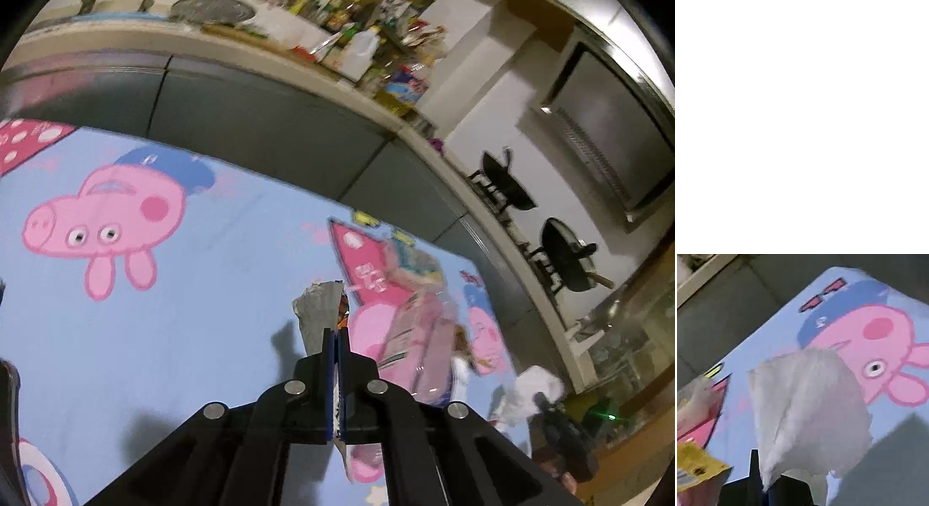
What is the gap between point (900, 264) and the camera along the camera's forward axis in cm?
51.1

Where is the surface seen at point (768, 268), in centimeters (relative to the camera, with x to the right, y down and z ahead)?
(-9.6, -34.1, 82.0)

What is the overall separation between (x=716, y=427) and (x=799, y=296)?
0.773 ft

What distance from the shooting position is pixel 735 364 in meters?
0.41

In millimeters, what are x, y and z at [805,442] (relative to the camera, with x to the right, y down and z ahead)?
(1, 26, 119)

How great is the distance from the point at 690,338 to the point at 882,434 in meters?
0.74

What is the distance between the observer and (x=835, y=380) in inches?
5.02

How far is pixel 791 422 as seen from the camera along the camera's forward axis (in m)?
0.12

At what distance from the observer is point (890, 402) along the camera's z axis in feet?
0.68

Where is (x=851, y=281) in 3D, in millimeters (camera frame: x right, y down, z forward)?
(68, -130, 363)

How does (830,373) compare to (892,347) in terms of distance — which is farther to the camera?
(892,347)

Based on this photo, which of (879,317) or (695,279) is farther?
(695,279)

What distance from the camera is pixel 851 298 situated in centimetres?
33.6

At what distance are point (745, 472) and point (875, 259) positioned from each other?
494 millimetres

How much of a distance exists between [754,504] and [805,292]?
38.4 cm

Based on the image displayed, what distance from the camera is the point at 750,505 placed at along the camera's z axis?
0.280ft

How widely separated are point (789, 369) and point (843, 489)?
10.0 centimetres

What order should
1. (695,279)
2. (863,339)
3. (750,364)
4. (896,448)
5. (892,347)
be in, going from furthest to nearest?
(695,279), (750,364), (863,339), (892,347), (896,448)

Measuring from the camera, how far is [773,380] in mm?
125

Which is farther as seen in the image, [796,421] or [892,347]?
[892,347]

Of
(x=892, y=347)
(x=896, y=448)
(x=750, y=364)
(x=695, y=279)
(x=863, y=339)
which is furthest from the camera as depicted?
(x=695, y=279)

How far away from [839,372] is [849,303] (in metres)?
0.23

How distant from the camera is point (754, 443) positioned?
264 millimetres
